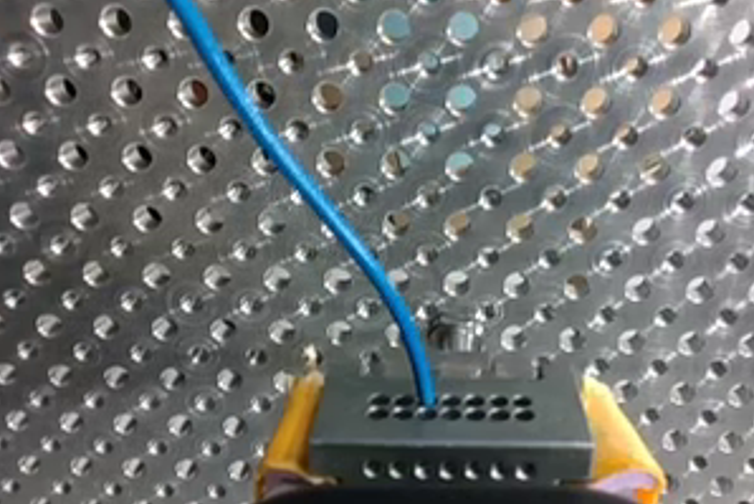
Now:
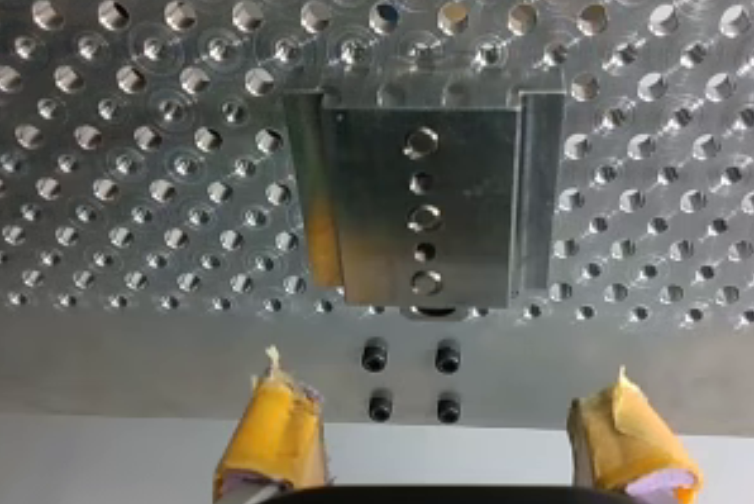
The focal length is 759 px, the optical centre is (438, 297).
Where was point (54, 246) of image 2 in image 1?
[67, 476]
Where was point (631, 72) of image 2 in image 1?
[612, 330]
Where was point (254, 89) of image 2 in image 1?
[277, 337]
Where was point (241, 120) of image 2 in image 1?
[262, 362]
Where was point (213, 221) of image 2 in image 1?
[225, 452]
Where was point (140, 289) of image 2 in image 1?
out of view
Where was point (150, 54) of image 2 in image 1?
[186, 307]
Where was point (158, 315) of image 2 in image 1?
out of view
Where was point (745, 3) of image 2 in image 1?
[706, 276]
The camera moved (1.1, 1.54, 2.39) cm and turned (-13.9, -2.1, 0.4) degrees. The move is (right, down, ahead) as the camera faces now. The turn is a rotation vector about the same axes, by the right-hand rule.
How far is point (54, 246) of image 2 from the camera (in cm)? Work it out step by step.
In image 1: (67, 476)
Lens distortion: small
Without the rotation = (67, 476) rotated by (13.9, 2.1, -0.4) degrees = (111, 290)
Shift in x = 111 − 54 = 57 px
Pixels from centre = 111 − 438 = -327 px
Depth = (focal length × move right − pixels from centre × move ahead) ÷ shift = (759 × 1.1 − (-327) × 2.39) ÷ 57 = (834.9 − (-781.53)) ÷ 57 = 1616.43 ÷ 57 = 28.4 cm
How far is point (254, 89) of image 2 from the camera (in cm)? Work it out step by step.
In image 1: (277, 337)
Lens distortion: small
Without the rotation = (277, 337) rotated by (13.9, 2.1, -0.4) degrees = (303, 152)
Shift in y = 152 − 89 = 63 px
Pixels from centre = 152 − 297 = -145 px
Depth = (focal length × move down − pixels from centre × move ahead) ÷ shift = (759 × 1.54 − (-145) × 2.39) ÷ 63 = (1168.86 − (-346.55)) ÷ 63 = 1515.41 ÷ 63 = 24.1 cm
